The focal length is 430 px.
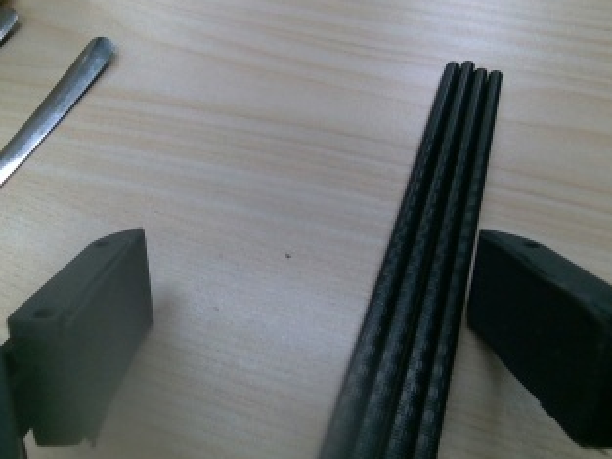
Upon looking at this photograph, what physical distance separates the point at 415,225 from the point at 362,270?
0.064ft

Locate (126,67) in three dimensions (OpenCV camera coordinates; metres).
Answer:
(-0.062, -0.056, 0.141)

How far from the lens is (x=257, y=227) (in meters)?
0.115

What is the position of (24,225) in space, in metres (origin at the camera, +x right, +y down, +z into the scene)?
(-0.077, -0.001, 0.110)

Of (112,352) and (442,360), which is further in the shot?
(442,360)

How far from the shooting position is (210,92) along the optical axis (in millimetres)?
137

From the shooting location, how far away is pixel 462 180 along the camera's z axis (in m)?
0.124

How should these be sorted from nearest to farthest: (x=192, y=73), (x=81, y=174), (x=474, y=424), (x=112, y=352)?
(x=112, y=352) < (x=474, y=424) < (x=81, y=174) < (x=192, y=73)

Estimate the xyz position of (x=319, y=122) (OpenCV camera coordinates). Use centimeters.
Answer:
(0.4, -3.4, 13.4)

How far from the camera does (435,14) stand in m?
0.164

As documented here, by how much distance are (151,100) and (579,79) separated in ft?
0.473

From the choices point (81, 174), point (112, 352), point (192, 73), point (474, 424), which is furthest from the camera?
point (192, 73)

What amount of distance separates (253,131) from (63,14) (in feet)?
0.307

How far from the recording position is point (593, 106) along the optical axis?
145mm

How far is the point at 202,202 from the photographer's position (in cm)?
11.7

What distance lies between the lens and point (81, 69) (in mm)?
137

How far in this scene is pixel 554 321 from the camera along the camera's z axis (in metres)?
0.072

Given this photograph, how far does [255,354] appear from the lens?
0.099m

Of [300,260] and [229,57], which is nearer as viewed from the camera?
[300,260]

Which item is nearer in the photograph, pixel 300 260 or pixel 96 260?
pixel 96 260

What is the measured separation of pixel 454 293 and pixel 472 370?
0.018 metres

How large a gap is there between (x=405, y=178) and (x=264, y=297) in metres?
0.054

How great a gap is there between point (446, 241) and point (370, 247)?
20 millimetres
